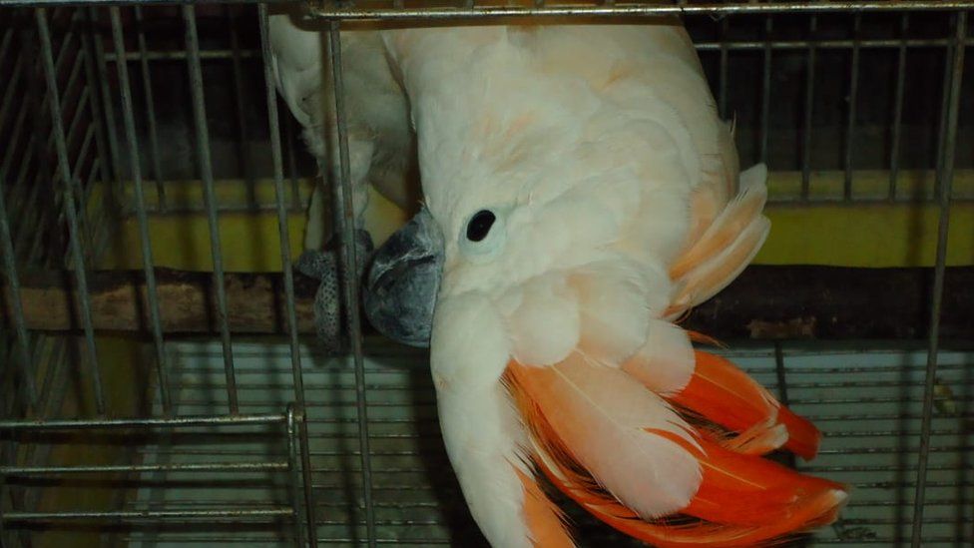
1. what is distance of the vertical metal bar located at 348,269 to the camera
Use a full sentence.
The distance between the lens and the vertical metal bar located at 348,269 is 558 millimeters.
2. what is distance of the cockatoo located at 582,283 to the camera
Use a full sentence.
The distance between the lens and the cockatoo located at 582,283 is 551 millimeters.
3. what is distance of the cage bar located at 140,214 to the camera
Use a full sentence.
The distance between the lens and the cage bar located at 140,214 is 583 millimeters.
4. what is distance of the spot at pixel 309,302 to the camera
Use a full sentence.
The distance between the lens and the spot at pixel 309,302 is 729 millimeters.
5. what is distance of the spot at pixel 673,137 to the camera
Use a full sentence.
The distance between the lens and the spot at pixel 673,137 is 593 millimeters.
6. what is distance of the spot at pixel 567,105 to the camera
Use a full sentence.
The distance between the lens and the spot at pixel 567,105 is 591 millimeters.
7. If I'm looking through this camera, how far away is the spot at pixel 697,213? Use a full sentence.
The estimated depth of the spot at pixel 697,213 from the camera is 585 millimeters.
